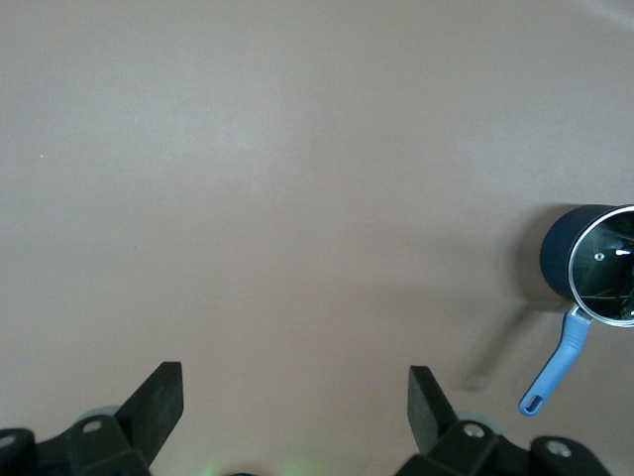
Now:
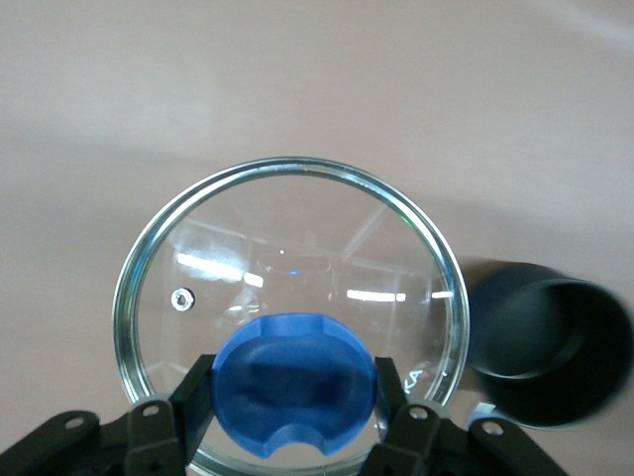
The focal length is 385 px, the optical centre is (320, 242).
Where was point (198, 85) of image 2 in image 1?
[343, 88]
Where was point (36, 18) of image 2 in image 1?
[227, 50]
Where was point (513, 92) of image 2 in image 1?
[575, 78]
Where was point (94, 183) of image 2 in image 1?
[264, 166]
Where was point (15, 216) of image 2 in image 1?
[204, 195]
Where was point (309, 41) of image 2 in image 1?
[424, 51]
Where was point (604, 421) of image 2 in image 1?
out of view
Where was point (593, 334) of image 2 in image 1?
out of view
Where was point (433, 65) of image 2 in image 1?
[515, 63]
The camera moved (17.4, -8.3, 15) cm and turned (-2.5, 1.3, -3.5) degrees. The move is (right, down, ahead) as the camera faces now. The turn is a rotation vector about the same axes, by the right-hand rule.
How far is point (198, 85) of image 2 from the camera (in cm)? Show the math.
In image 1: (343, 88)
Lens distortion: small
Corrected for the turn = (343, 88) rotated by (2.5, -1.3, 3.5) degrees = (345, 70)
Disparity in x = 345 − 198 = 147 px
Pixels from centre = 345 − 320 = 25 px
Depth = (focal length × move right − pixels from centre × move ahead) / disparity = (385 × 17.4 − 25 × 15) / 147 = (6699 − 375) / 147 = 6324 / 147 = 43.0 cm
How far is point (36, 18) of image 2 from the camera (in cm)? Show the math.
In image 1: (227, 50)
Lens distortion: small
Corrected for the turn = (227, 50) rotated by (2.5, -1.3, 3.5) degrees = (228, 22)
Disparity in x = 228 − 36 = 192 px
Pixels from centre = 228 − 320 = -92 px
Depth = (focal length × move right − pixels from centre × move ahead) / disparity = (385 × 17.4 − (-92) × 15) / 192 = (6699 − (-1380)) / 192 = 8079 / 192 = 42.1 cm
